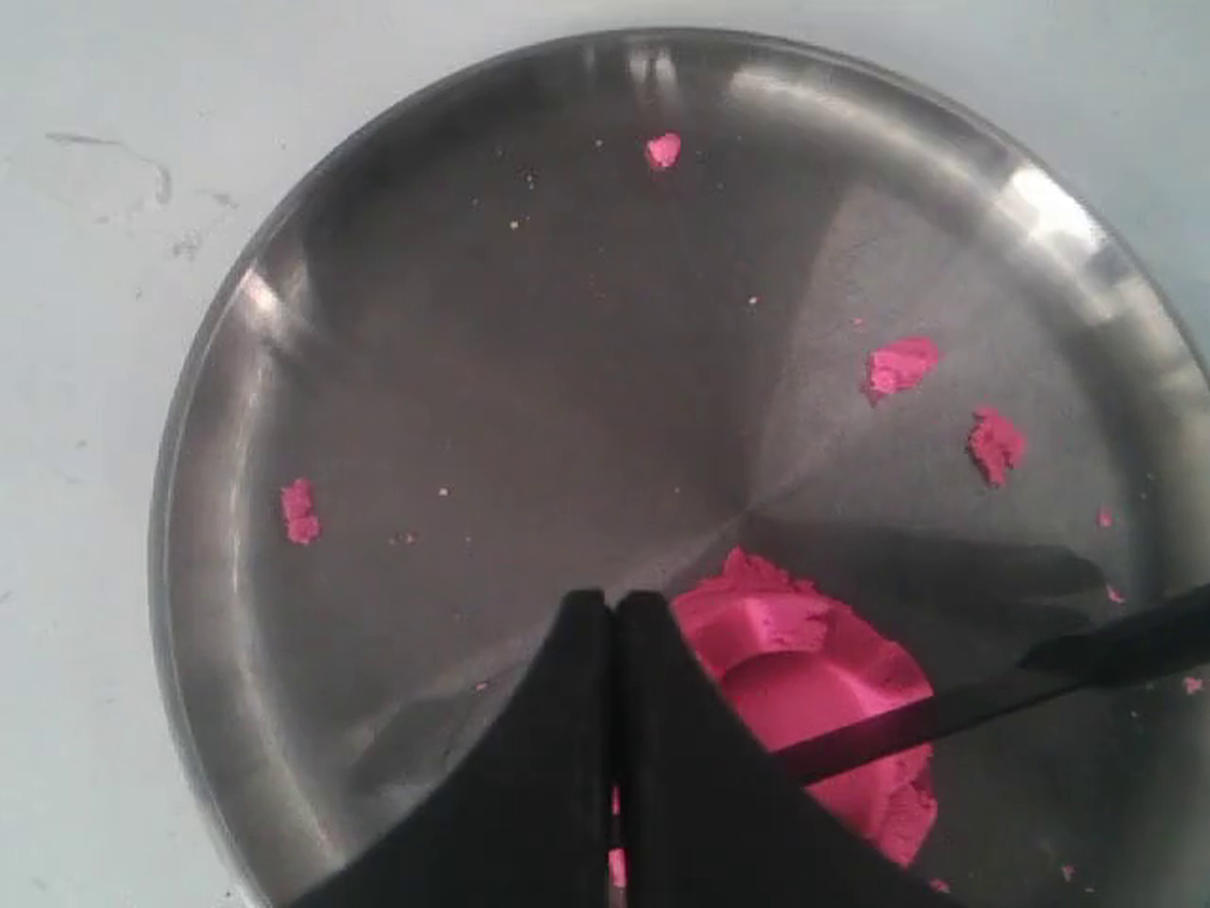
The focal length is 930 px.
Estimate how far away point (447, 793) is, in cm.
7.4
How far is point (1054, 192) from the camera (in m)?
0.259
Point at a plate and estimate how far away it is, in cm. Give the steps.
Location: (549, 364)
Edge pixels: (152, 558), (1119, 242)
Apparent size = sqrt((1119 - 152)^2 + (558 - 242)^2) = 1017 px
Actual size ≈ 25.6 cm
Distance from the camera = focal length * actual size / apparent size = 930 * 25.6 / 1017 = 23.4 cm
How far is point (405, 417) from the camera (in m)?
0.225
